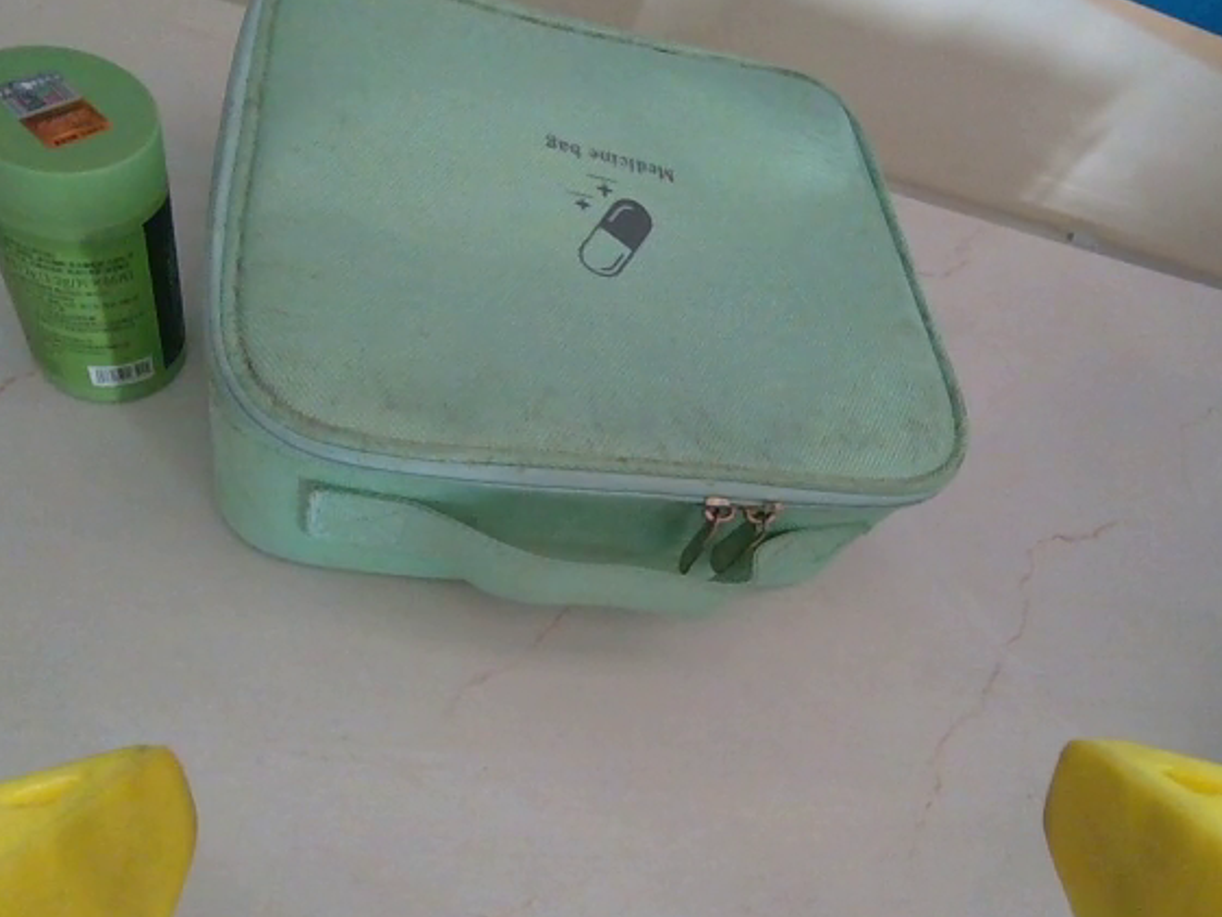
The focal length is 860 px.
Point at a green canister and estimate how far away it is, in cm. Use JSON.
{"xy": [68, 218], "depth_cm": 22.7}
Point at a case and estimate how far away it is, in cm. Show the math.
Location: (560, 275)
Endpoints: (209, 241), (950, 367)
Apparent size = sqrt((950 - 209)^2 + (367 - 241)^2) = 752 px
Actual size: about 25.2 cm
Depth = focal length * actual size / apparent size = 860 * 25.2 / 752 = 28.8 cm
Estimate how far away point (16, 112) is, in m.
0.219
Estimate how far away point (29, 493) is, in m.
0.277
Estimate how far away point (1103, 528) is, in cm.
43.6
